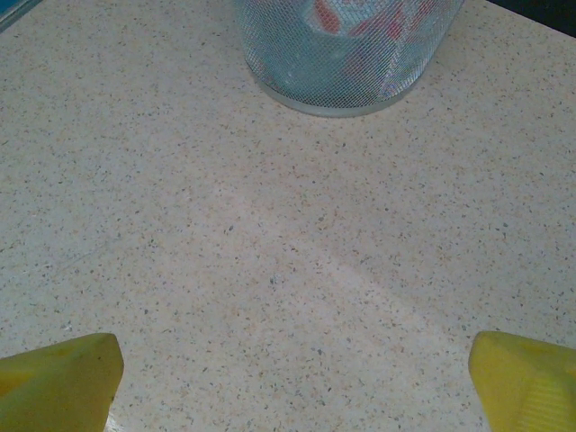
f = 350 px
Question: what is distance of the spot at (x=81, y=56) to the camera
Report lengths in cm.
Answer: Close to 41.2cm.

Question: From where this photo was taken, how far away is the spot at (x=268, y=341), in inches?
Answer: Estimated at 11.7in.

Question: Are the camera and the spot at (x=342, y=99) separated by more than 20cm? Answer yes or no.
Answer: Yes.

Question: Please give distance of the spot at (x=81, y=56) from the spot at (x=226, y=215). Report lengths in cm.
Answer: Approximately 27.5cm.

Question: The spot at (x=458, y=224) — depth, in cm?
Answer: It's roughly 32.7cm from the lens.

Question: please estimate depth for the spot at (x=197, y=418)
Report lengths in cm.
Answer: Looks like 27.9cm.

